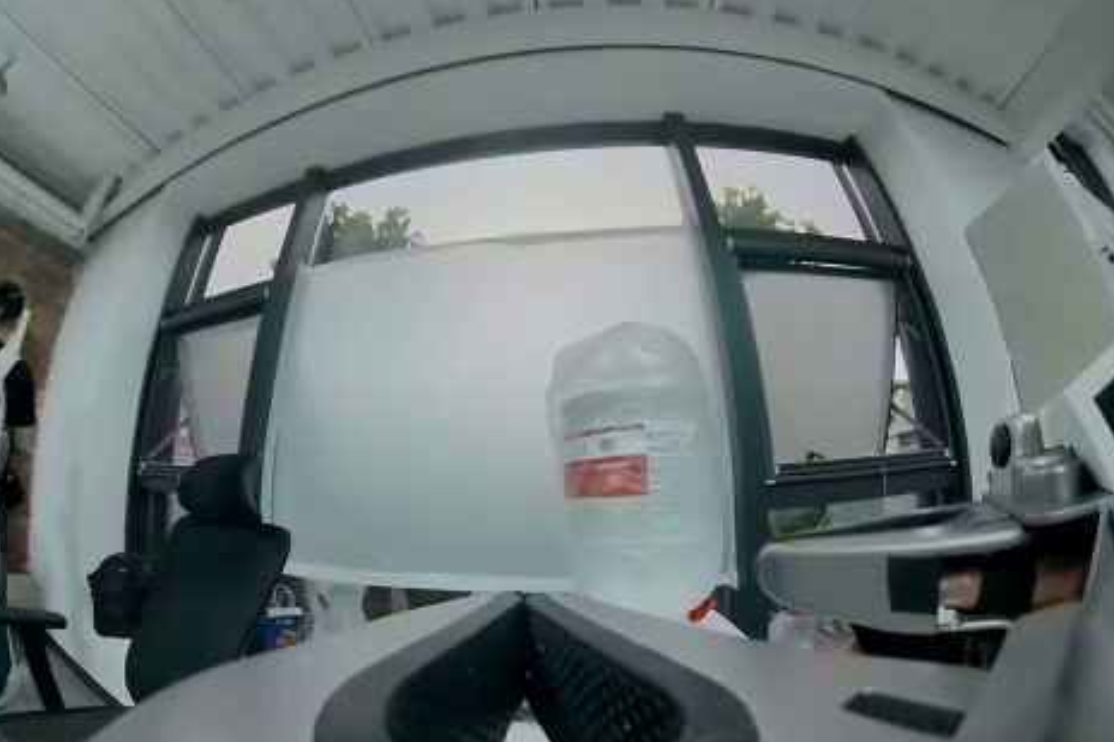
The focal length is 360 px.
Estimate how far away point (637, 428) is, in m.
0.49
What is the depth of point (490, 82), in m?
1.17
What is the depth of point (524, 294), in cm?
122.6
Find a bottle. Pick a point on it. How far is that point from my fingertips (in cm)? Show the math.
Where the fingertips would meet: pixel (550, 584), depth ≈ 11.0 cm
Bottle: pixel (635, 464), depth ≈ 48.4 cm
Forward = object depth - fingertip depth = 48.4 - 11.0 = 37.4 cm
Right of the fingertips ≈ 14.2 cm
Down from the fingertips ≈ 1.2 cm
Straight-line distance = √(forward² + right² + down²) = √(37.4² + 14.2² + 1.2²) = 40.0 cm
